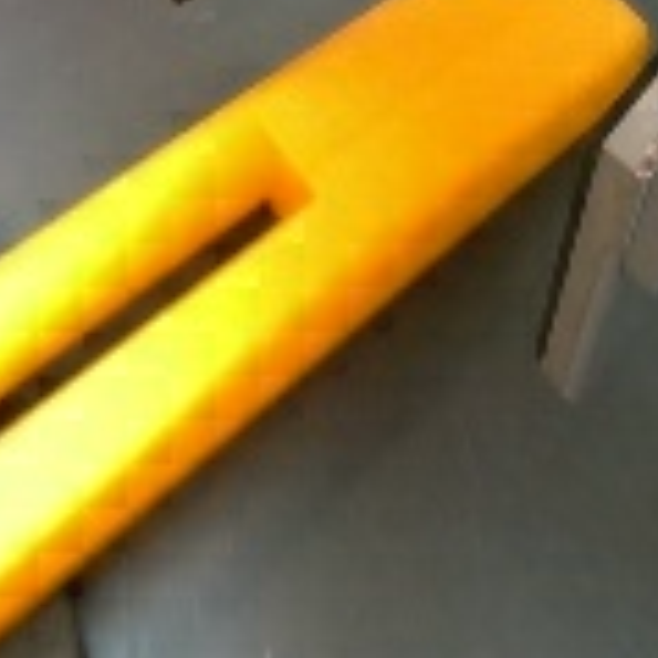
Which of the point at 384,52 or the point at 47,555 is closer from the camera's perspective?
the point at 47,555

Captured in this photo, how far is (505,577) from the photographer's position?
0.458 feet

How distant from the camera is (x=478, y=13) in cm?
16.9

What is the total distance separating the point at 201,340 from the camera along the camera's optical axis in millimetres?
133

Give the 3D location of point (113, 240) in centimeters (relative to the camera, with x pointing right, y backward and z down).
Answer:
(-3.6, -14.2, -1.1)

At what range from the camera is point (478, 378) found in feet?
0.506

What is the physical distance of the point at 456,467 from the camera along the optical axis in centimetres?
14.7

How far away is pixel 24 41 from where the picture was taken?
187 mm

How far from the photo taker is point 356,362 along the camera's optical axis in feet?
0.510

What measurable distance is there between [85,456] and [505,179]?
0.271 ft

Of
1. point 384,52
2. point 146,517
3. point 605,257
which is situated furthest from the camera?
point 384,52

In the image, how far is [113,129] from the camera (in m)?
0.177

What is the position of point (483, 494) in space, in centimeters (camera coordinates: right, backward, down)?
(2.6, -14.5, 2.1)

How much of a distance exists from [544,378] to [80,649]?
0.085m

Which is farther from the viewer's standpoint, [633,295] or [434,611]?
[633,295]

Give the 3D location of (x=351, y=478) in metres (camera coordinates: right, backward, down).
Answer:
(0.004, -0.146, 0.019)

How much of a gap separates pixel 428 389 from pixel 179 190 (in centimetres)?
5.1

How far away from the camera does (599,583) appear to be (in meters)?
0.140

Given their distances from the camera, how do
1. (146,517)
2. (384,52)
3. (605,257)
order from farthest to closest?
(384,52) → (146,517) → (605,257)

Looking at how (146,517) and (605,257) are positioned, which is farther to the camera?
(146,517)

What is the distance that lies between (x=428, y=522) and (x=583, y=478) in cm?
2.7
